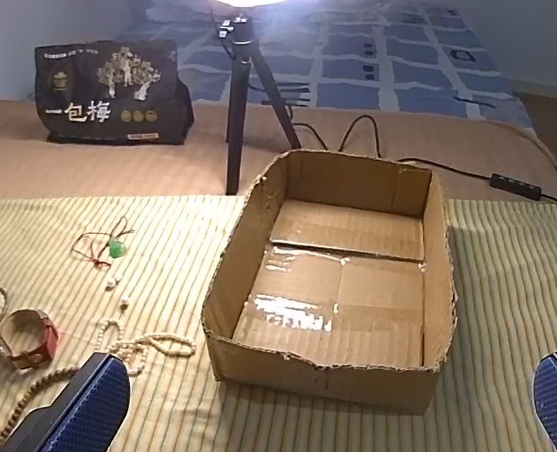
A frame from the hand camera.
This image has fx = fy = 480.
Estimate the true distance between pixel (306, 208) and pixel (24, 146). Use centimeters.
46.8 cm
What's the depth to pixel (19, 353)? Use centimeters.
35.4 cm
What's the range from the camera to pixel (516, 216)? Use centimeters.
50.9 cm
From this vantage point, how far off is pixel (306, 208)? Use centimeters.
52.3 cm
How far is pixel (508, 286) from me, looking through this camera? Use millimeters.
423 mm
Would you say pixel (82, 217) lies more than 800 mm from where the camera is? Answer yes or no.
no
